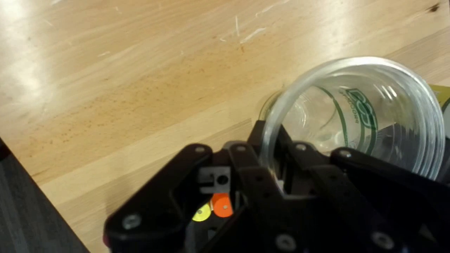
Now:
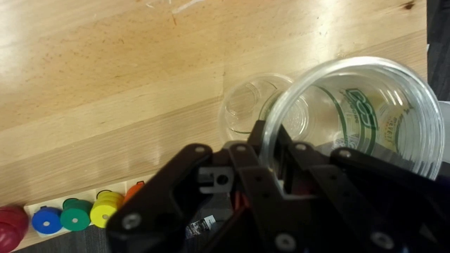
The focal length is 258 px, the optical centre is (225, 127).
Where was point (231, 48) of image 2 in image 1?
[288, 64]
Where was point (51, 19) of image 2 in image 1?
[150, 61]
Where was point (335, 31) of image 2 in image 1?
[373, 39]
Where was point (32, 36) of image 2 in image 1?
[136, 75]
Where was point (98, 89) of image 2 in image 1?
[186, 110]
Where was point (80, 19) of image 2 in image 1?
[171, 58]
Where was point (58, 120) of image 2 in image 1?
[156, 139]
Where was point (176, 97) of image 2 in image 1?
[245, 110]
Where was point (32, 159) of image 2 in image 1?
[137, 171]
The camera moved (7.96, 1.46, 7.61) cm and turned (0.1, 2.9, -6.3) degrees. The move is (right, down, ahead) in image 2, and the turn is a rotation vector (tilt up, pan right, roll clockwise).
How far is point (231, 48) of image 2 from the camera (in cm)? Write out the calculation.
In image 1: (288, 64)
Lens distortion: small
Corrected for the turn = (288, 64) rotated by (-0.1, -2.9, 6.3) degrees = (281, 72)
Disparity in x = 281 - 231 = 50 px
Pixels from centre = 281 - 225 = 56 px
Depth = (focal length · move right - pixels from centre · move ahead) / disparity = (258 · 7.96 - 56 · 7.61) / 50 = (2053.68 - 426.16) / 50 = 1627.52 / 50 = 32.6 cm
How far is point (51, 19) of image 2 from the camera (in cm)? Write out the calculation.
In image 1: (150, 61)
Lens distortion: small
Corrected for the turn = (150, 61) rotated by (-0.1, -2.9, 6.3) degrees = (144, 52)
Disparity in x = 144 - 51 = 93 px
Pixels from centre = 144 - 225 = -81 px
Depth = (focal length · move right - pixels from centre · move ahead) / disparity = (258 · 7.96 - (-81) · 7.61) / 93 = (2053.68 - (-616.41)) / 93 = 2670.09 / 93 = 28.7 cm
